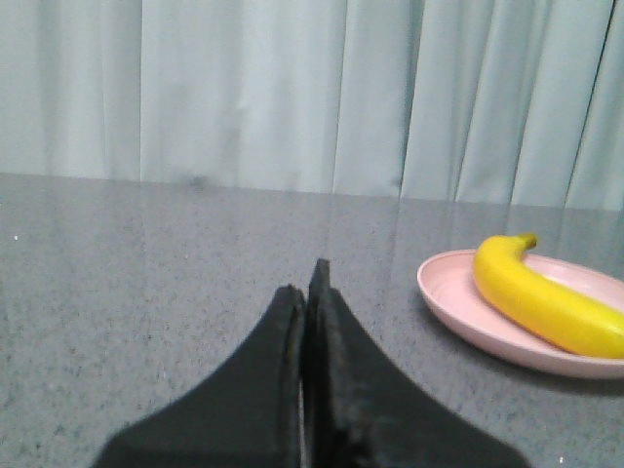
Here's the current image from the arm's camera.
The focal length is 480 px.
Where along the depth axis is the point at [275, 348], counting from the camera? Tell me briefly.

Maybe 8.8 centimeters.

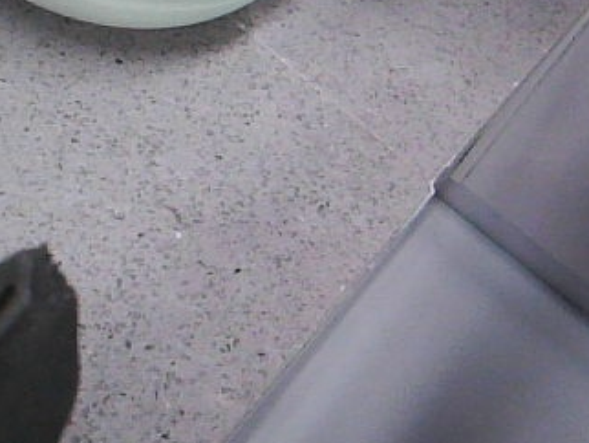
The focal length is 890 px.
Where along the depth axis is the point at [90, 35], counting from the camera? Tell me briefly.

Maybe 39.7 centimeters.

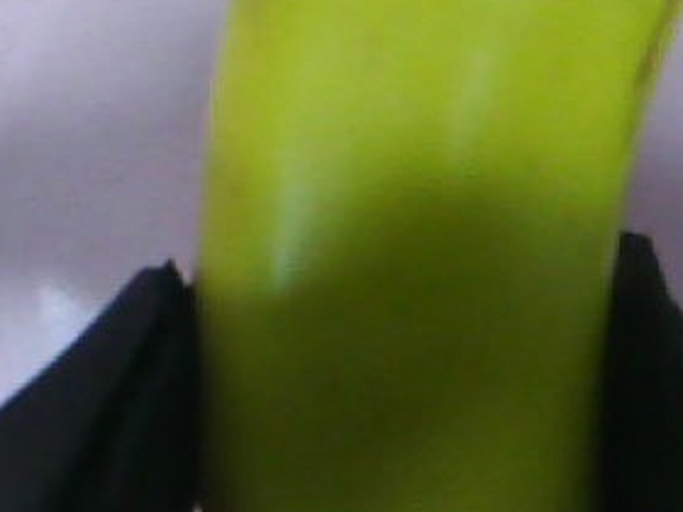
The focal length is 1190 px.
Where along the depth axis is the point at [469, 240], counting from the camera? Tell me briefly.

Maybe 10.3 centimeters.

